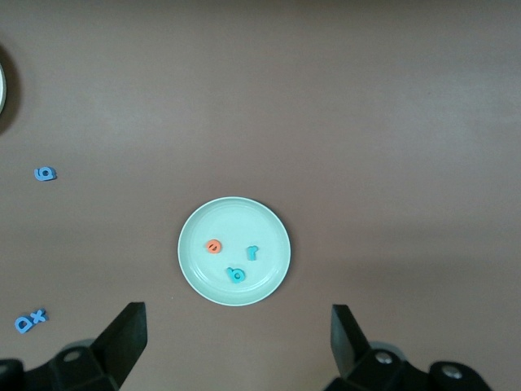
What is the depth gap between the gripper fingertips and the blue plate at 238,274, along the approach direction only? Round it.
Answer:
40cm.
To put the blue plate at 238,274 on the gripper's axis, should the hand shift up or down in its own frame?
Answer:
Down.
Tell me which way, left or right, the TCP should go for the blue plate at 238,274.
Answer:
Left.
